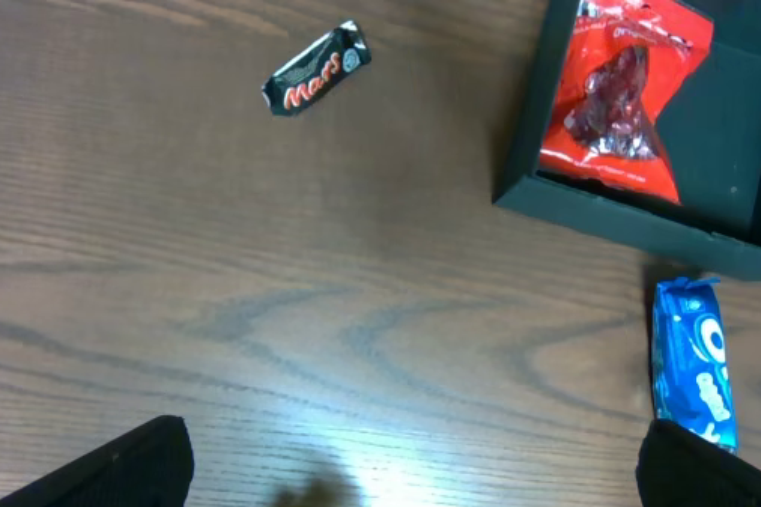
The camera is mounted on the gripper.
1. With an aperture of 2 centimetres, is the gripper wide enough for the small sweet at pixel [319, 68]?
No
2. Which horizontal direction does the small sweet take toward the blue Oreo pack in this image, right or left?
Right
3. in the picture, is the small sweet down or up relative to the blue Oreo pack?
Up
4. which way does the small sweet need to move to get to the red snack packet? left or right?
Right
